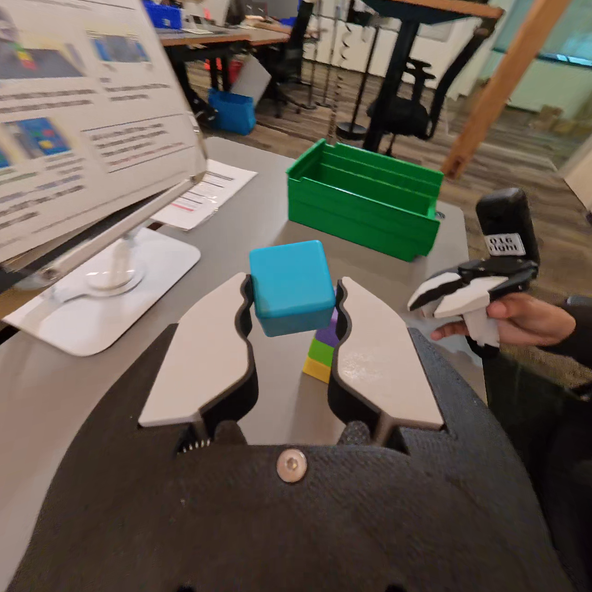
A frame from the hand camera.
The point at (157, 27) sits 1.819 m from the camera.
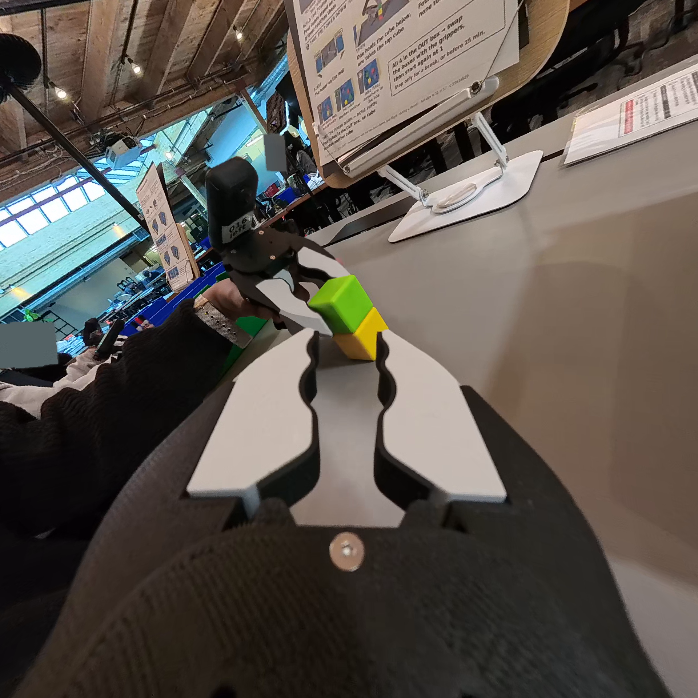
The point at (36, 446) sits 0.303 m from the camera.
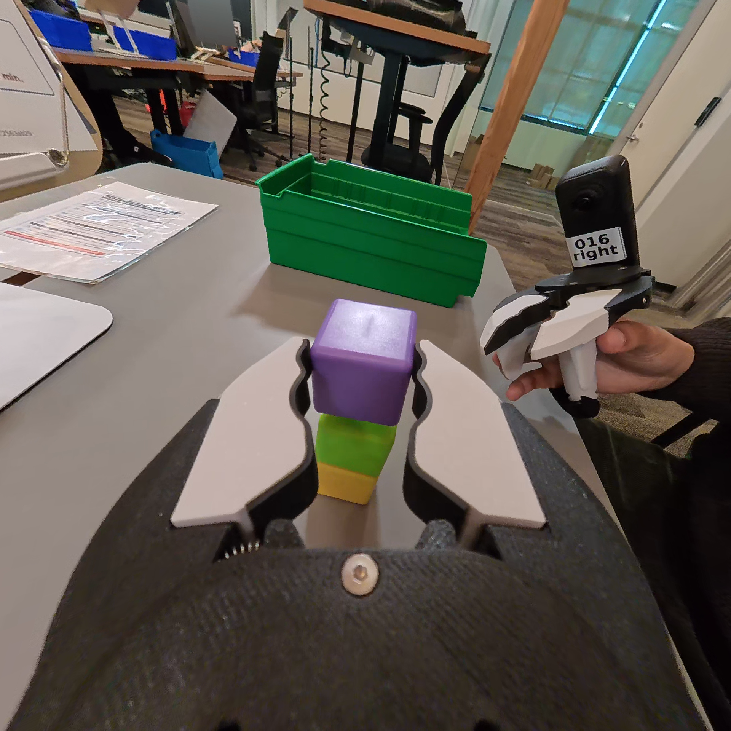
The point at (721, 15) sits 2.152 m from the camera.
